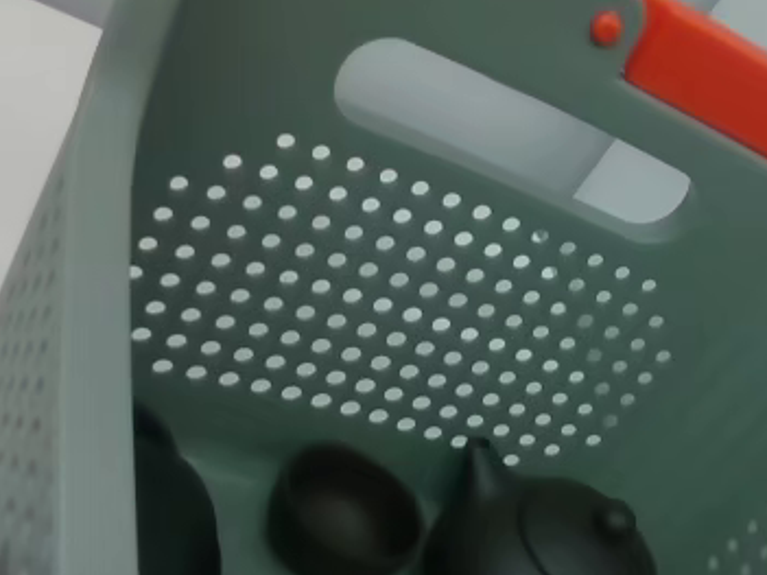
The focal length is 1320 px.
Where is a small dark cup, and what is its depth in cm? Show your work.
Location: (344, 519)
Edges: (275, 488), (412, 556)
Size in pixels = sqrt((412 - 275)^2 + (556 - 488)^2) = 153 px
Real size ≈ 4.7 cm
Distance = focal length * real size / size in pixels = 1320 * 4.7 / 153 = 40.5 cm
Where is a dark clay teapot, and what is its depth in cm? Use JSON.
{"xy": [538, 562], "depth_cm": 40.3}
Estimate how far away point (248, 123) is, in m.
0.33
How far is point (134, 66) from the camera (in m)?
0.23
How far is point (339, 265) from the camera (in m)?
0.38
